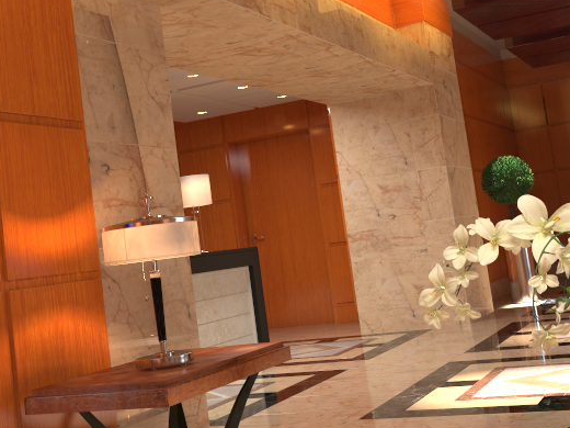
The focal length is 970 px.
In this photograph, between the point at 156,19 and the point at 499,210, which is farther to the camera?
the point at 499,210

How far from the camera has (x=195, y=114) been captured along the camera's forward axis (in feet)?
40.7

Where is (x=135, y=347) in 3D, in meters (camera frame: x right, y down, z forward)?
(-0.84, 0.74, 5.45)

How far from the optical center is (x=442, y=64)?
1181 centimetres

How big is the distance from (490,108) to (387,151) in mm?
5056

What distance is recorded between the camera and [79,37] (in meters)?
5.32

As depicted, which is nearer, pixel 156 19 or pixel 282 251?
pixel 156 19

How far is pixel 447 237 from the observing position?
11.2 metres

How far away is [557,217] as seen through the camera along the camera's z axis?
1.81 metres

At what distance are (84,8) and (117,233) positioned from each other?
5.50 ft

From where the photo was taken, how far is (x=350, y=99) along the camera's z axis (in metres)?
11.5

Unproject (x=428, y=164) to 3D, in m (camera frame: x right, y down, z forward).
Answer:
(1.65, -0.58, 11.30)

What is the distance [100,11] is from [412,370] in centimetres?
396

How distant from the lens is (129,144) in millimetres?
5670

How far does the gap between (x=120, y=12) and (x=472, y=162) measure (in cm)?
913

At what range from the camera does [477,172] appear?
46.8 feet

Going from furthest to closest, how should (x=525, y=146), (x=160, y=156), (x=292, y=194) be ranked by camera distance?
1. (x=525, y=146)
2. (x=292, y=194)
3. (x=160, y=156)

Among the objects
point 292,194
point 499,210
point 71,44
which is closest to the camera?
point 71,44

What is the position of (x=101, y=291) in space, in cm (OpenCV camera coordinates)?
(-97, 41, 514)

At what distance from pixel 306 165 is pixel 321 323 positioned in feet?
7.22

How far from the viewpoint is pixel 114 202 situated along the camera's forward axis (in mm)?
5439

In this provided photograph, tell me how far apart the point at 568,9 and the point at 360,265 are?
3734 millimetres

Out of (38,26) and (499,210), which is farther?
(499,210)
